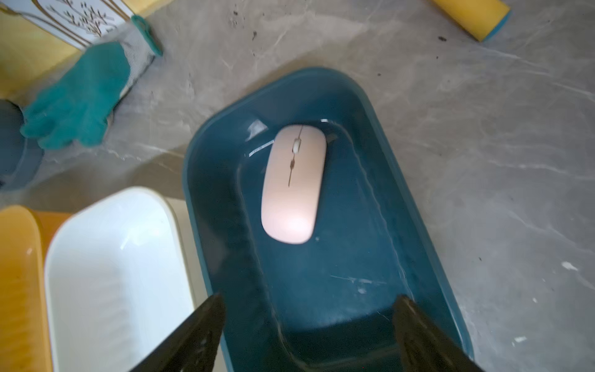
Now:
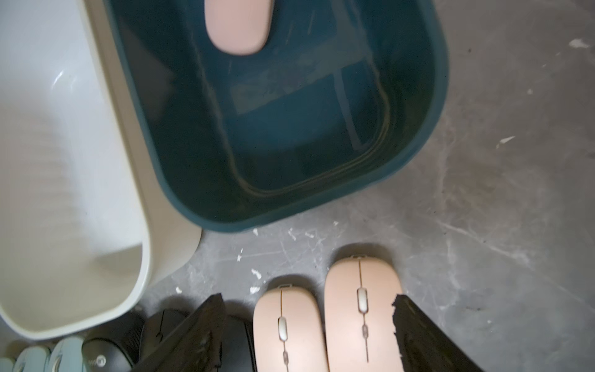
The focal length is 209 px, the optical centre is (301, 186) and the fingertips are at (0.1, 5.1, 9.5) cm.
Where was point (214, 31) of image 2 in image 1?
[268, 225]
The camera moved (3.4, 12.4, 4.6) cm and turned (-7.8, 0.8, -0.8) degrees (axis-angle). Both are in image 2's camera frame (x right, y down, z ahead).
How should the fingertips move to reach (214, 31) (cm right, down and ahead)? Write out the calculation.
Same point in image 1: (268, 225)
Lens distortion: small, but non-square pixels can throw off triangulation
Depth by eye ~ 15.7 cm
Right of the camera ~ -6.6 cm
Down from the camera ~ -10.9 cm
Offset = (right, down, depth) - fingertips = (-6.6, -10.9, 15.7) - (0.1, 5.1, 9.5) = (-6.7, -16.0, 6.2) cm
Between the fingers? no
